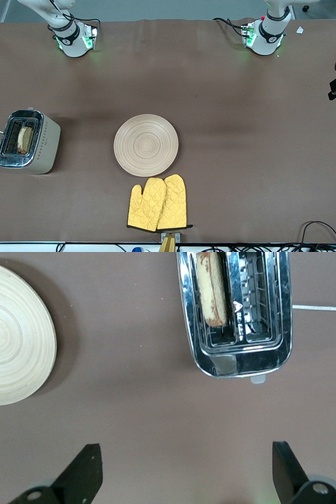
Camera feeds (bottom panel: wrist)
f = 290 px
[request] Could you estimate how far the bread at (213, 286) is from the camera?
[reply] About 16.2 inches
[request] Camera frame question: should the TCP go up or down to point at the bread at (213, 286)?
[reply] Up
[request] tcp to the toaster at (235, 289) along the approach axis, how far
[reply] About 10.1 inches
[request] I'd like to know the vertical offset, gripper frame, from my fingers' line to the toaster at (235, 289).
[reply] 4.2 inches up
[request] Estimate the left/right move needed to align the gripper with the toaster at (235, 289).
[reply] 2.1 inches to the right
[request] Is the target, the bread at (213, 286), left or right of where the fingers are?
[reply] Right
